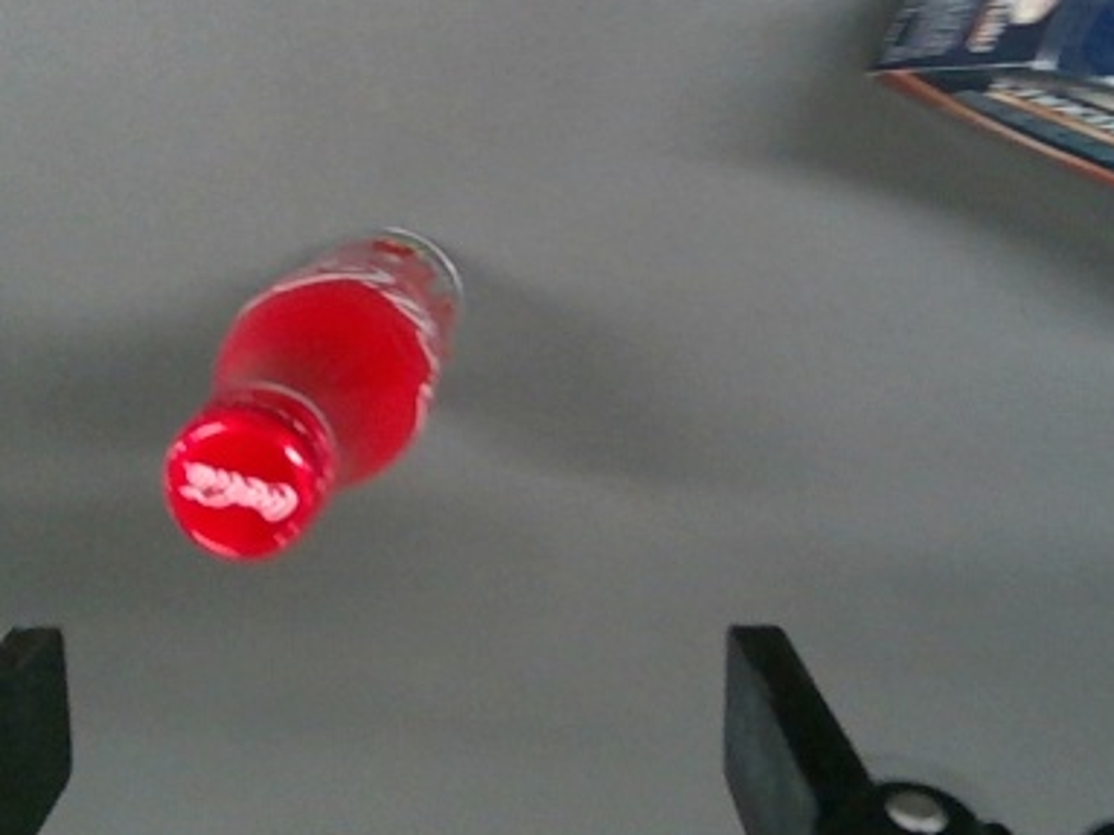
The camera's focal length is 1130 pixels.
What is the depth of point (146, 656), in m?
0.40
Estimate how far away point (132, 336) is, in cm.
38.3
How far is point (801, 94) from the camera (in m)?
0.36
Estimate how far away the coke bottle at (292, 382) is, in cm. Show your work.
True size ≈ 4.8 cm
Endpoints: (221, 347), (411, 442)
Apparent size = sqrt((411 - 221)^2 + (442 - 347)^2) = 212 px
Distance from the camera = focal length * true size / apparent size = 1130 * 4.8 / 212 = 25.6 cm
